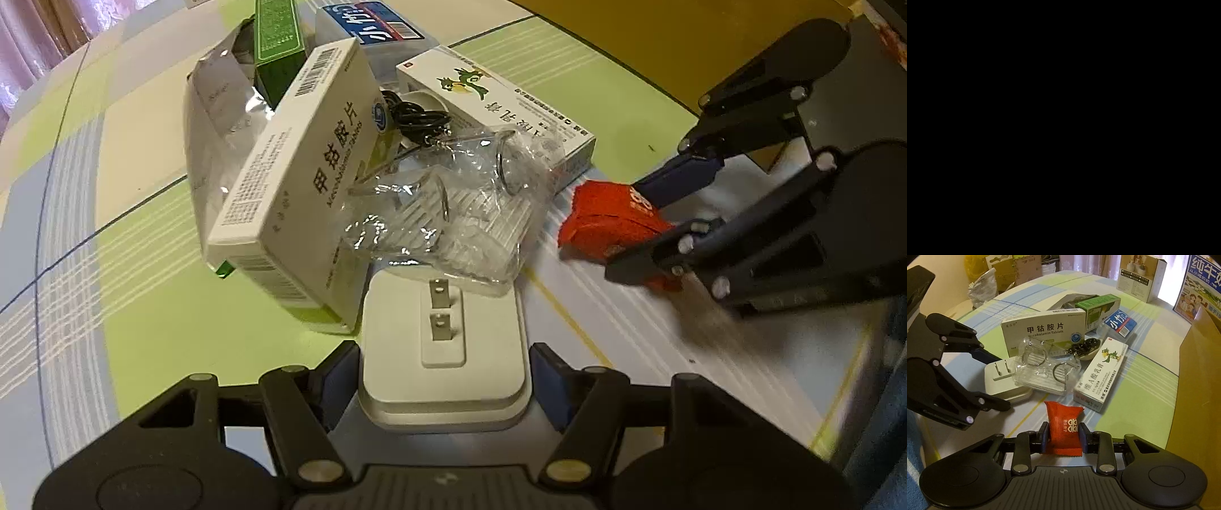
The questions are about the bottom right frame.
<question>If I'm looking through this camera, how far away is the bench at (1152, 392), in mm? Answer in JSON.</question>
<answer>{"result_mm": 198}</answer>
<question>Which sits closer to the camera, the spot at (1008, 421) or the red packet at (1064, 427), in this frame? Answer in JSON.</question>
<answer>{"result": "red packet at (1064, 427)"}</answer>
<question>Find the distance between the spot at (1125, 364) and the camera. (in mm) Answer in JSON.</question>
<answer>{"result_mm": 227}</answer>
<question>Looking at this photo, what's the depth of the spot at (1126, 335), in mm? Answer in JSON.</question>
<answer>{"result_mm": 224}</answer>
<question>what is distance of the spot at (998, 400) to the camera
(in mm) Answer in JSON.</question>
<answer>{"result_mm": 158}</answer>
